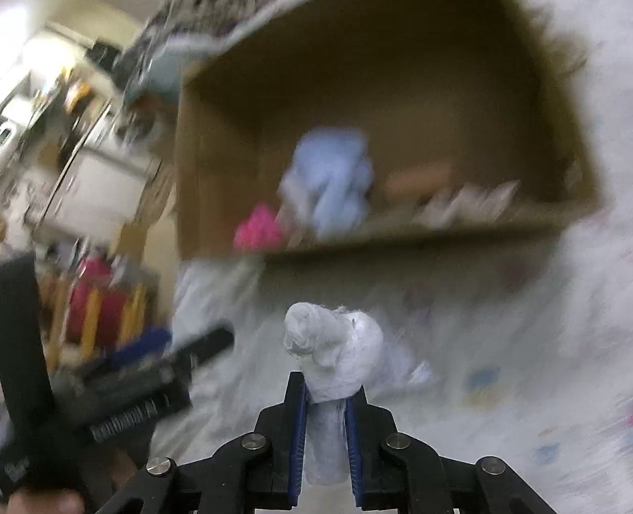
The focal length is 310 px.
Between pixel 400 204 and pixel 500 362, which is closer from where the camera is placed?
pixel 500 362

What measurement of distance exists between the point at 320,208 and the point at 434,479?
17.6 cm

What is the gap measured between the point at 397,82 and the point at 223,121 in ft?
0.57

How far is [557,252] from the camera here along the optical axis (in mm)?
159

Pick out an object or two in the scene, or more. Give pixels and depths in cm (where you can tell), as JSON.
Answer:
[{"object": "pink toy", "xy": [258, 230], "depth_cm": 27.3}, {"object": "small white plush toy", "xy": [331, 353], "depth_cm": 11.1}, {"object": "cardboard box", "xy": [569, 122]}, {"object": "light-blue plush", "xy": [331, 183], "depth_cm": 20.3}, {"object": "bedsheet", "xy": [579, 384], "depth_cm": 11.1}]

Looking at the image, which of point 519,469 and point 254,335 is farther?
point 254,335

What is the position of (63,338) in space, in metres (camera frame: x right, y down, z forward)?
(-1.528, 0.409, 1.349)

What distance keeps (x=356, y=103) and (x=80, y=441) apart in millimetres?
315

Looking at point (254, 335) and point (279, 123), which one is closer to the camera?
point (254, 335)

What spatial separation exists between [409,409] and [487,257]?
113 mm

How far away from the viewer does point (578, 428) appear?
0.10m

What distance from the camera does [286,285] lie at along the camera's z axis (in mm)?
275

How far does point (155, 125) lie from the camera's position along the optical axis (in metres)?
0.74

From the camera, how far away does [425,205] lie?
221 millimetres

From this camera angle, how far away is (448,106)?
215mm

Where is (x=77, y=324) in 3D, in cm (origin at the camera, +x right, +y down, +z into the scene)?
(-145.2, 34.0, 142.9)

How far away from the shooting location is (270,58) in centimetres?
23.8

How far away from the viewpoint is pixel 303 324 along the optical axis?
4.15 inches
